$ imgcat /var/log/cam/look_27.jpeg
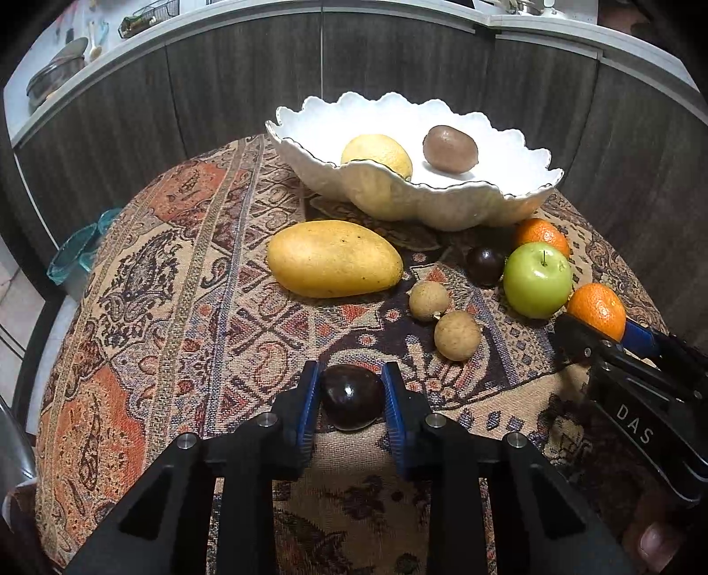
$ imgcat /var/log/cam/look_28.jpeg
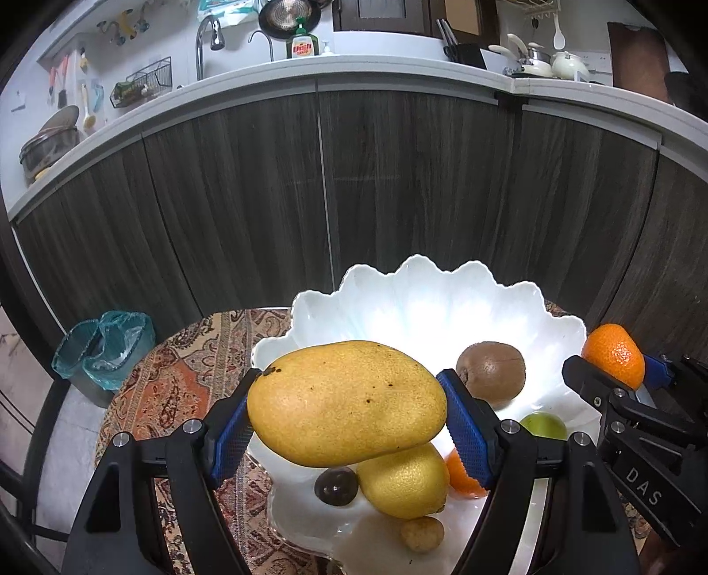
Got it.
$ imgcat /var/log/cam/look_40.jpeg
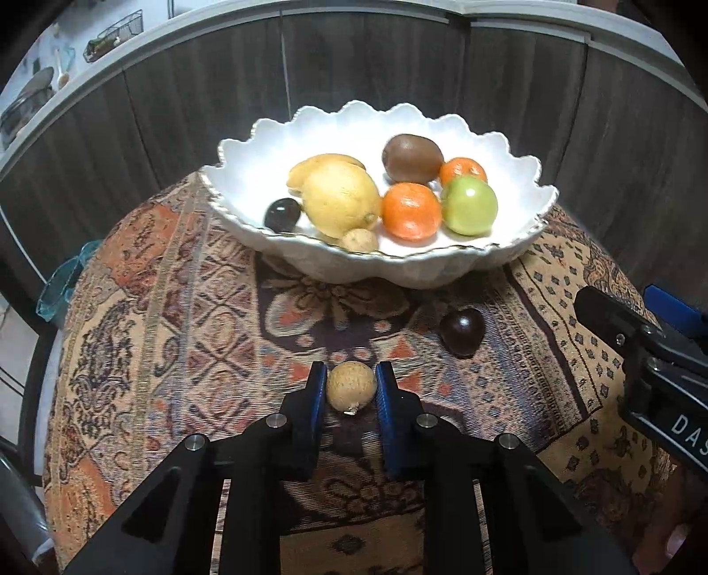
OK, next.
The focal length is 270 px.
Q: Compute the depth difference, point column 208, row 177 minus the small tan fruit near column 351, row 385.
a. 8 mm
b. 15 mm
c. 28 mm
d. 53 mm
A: d
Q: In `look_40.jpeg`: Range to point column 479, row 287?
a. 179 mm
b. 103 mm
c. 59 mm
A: a
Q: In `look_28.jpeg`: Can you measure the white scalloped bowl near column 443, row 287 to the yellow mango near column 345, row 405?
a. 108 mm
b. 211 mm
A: b
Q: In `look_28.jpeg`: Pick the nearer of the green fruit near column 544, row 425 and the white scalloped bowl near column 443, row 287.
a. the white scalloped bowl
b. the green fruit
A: b
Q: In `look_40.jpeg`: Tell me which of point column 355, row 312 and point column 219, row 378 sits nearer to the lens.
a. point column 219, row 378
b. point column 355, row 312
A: a
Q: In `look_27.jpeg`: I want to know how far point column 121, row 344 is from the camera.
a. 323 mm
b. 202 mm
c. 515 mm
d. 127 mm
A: d
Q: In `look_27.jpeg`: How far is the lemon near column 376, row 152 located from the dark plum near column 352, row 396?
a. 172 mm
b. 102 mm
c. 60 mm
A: a
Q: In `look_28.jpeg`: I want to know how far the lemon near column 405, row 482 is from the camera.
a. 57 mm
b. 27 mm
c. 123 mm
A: c
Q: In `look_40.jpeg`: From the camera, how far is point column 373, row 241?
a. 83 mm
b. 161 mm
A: b
